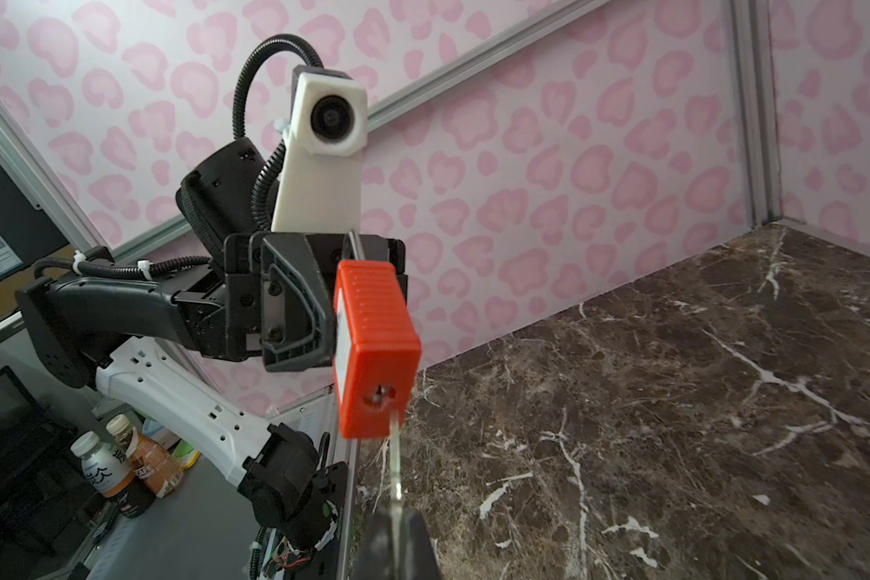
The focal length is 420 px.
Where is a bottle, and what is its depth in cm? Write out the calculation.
Pixel: (105, 469)
Opposite edges: (76, 440), (147, 508)
Span in pixels = sqrt((147 - 76)^2 + (508 - 440)^2) = 98 px
Actual span: about 16.7 cm
Depth = focal length * actual span / span in pixels = 420 * 16.7 / 98 = 71.6 cm
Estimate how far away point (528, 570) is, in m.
0.402
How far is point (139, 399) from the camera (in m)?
0.460
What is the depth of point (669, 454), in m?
0.429
